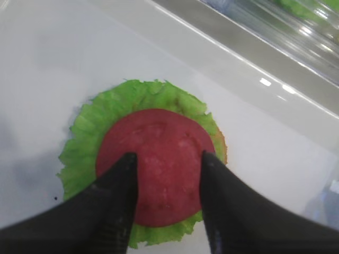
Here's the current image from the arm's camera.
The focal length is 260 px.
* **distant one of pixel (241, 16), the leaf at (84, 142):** Pixel (241, 16)
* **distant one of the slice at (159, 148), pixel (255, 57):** Pixel (255, 57)
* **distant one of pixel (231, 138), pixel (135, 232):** Pixel (231, 138)
